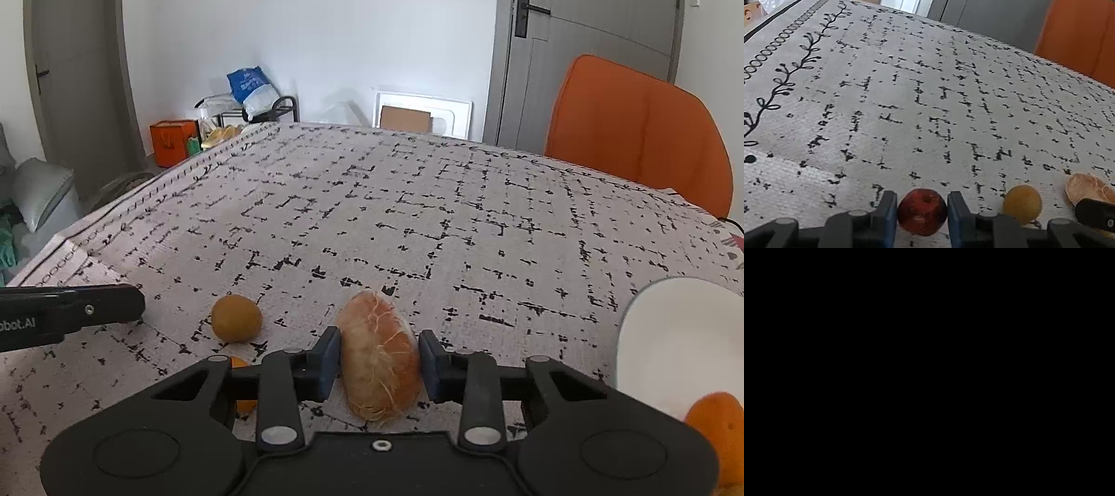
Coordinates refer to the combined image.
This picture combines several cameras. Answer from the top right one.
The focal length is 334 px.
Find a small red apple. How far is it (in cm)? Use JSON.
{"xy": [922, 210], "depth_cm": 13.7}
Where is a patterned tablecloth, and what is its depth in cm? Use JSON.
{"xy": [928, 98], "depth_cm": 28.8}
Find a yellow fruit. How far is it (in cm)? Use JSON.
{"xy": [1022, 204], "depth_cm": 19.4}
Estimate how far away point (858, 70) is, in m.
0.296
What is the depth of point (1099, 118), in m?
0.392
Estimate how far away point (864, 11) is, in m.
0.430
